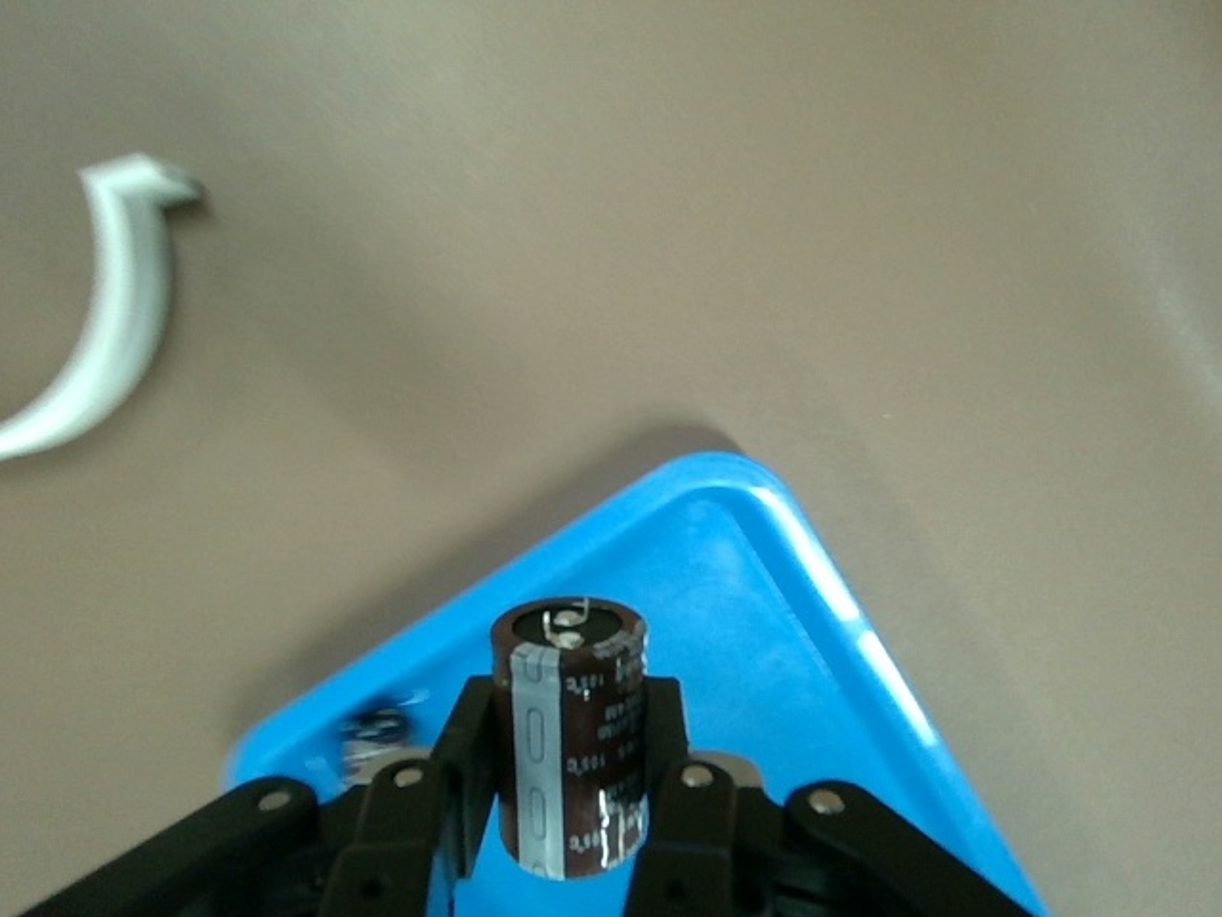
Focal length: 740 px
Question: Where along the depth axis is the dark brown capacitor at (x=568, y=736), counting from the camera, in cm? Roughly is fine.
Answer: 13 cm

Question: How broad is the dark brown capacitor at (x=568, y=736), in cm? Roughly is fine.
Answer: 3 cm

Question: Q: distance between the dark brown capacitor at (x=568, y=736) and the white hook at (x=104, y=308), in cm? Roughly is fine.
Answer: 25 cm

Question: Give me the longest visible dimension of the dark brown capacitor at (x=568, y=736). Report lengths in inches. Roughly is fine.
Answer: 2 in

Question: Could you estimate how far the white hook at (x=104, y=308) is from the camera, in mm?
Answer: 269 mm

